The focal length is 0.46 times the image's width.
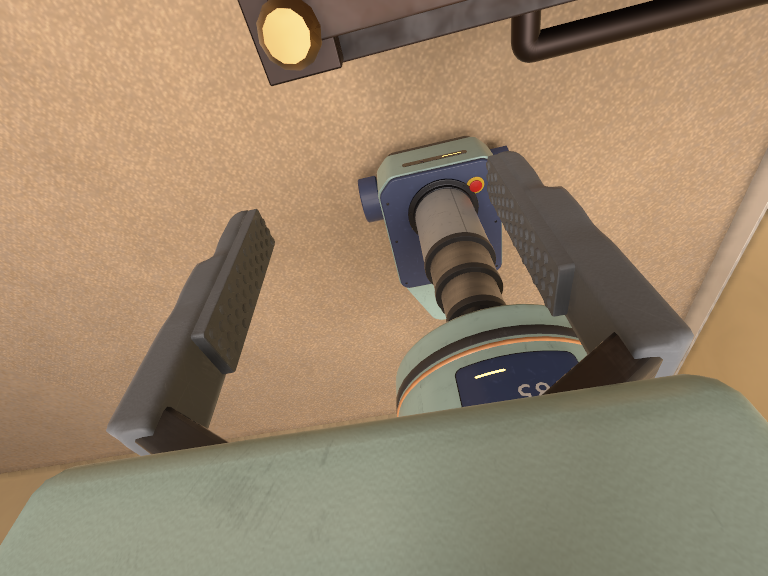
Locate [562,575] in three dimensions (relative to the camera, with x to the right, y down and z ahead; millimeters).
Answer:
(14, 23, 30)

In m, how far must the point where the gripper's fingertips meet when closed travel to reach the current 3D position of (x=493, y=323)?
0.391

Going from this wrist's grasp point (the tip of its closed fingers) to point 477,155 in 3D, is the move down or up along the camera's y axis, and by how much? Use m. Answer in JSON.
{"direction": "up", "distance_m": 0.313}

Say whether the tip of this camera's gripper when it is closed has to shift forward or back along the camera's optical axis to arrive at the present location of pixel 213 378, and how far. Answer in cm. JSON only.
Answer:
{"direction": "back", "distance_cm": 3.9}

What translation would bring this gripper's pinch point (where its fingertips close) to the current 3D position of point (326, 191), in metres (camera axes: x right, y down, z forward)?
(-0.190, -0.295, 1.100)

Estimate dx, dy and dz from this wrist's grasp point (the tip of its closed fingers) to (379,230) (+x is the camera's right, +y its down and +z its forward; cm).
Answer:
(-1.3, -18.1, 121.1)

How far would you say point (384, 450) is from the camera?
0.132 ft

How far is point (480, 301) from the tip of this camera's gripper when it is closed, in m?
0.570

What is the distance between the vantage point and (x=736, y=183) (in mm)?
1276

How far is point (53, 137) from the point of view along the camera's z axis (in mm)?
1081

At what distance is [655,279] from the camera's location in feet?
5.126

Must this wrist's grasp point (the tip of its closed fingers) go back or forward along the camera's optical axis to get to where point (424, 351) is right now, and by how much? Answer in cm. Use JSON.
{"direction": "forward", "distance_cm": 39.1}

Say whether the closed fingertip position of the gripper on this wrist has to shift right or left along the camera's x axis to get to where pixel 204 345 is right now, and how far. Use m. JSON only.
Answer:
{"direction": "left", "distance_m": 0.040}

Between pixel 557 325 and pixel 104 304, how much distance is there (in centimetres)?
174.6

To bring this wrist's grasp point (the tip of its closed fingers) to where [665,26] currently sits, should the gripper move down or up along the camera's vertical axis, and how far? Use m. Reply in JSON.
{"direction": "up", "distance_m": 0.301}

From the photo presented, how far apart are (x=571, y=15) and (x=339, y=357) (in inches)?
60.73

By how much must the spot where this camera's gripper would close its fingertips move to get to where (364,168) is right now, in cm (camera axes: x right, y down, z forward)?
(-5.9, -35.7, 105.2)

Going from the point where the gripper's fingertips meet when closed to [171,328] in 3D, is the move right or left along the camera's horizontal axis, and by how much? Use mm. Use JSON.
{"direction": "left", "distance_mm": 48}

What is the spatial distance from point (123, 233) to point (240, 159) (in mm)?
547

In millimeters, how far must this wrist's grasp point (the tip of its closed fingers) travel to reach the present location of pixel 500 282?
670
